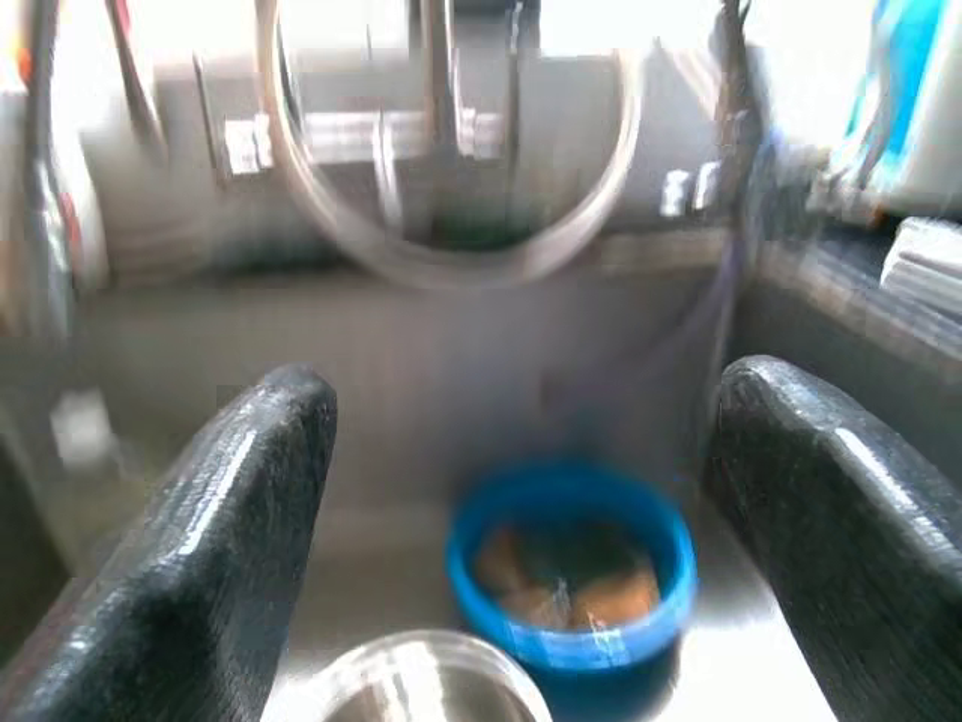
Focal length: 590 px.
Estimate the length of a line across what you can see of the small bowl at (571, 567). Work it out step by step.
True size ~ 16.0 cm
Endpoints: (447, 567), (695, 567)
Apparent size = 695 - 447 = 248 px
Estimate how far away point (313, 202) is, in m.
0.363
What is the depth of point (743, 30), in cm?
22.2
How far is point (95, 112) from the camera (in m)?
0.369
